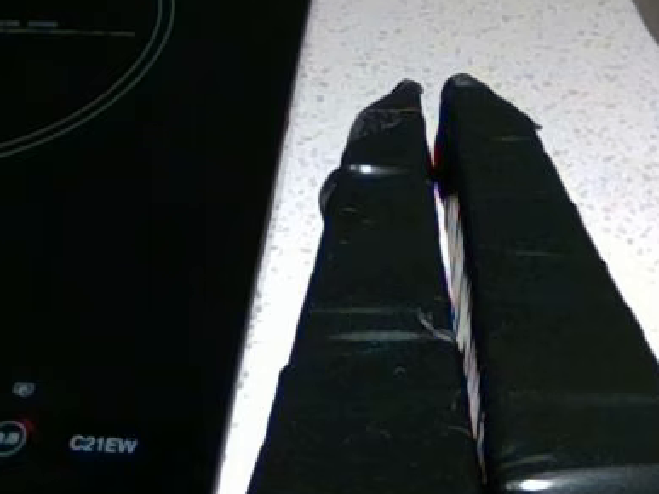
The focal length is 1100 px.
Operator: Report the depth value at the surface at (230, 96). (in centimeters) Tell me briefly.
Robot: Depth: 47.7 centimeters.
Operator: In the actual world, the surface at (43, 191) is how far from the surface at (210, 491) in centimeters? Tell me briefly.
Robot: My estimate is 15.6 centimeters.
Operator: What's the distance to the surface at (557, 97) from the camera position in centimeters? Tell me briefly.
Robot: Approximately 46.8 centimeters.
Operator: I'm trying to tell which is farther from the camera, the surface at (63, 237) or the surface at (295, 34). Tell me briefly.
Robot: The surface at (295, 34) is deeper.
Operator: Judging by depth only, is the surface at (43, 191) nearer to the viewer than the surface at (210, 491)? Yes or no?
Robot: no
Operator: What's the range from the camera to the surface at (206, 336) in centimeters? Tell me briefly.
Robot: About 39.3 centimeters from the camera.
